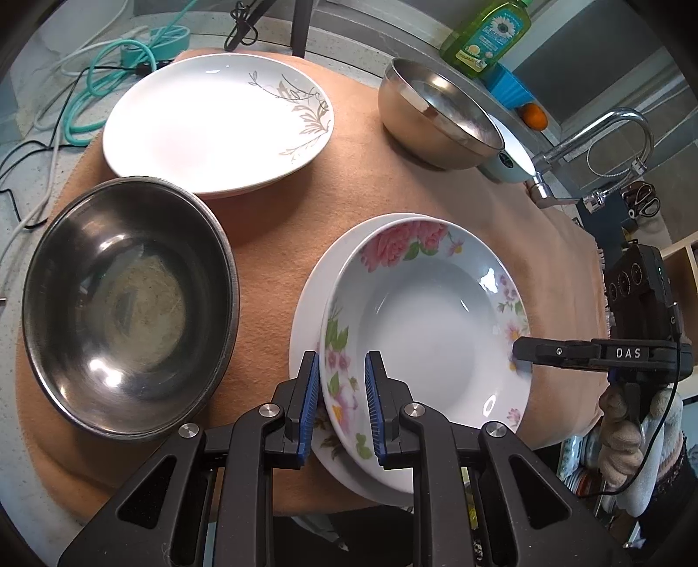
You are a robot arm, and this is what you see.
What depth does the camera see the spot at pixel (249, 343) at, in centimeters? Approx. 14.1 cm
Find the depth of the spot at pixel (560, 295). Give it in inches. Approx. 12.6 in
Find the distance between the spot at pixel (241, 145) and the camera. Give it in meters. Approx. 0.172 m
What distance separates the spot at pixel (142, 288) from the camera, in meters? Approx. 0.111 m
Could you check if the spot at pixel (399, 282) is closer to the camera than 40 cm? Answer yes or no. Yes
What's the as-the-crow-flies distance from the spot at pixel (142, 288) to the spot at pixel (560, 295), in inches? Approx. 19.4 in
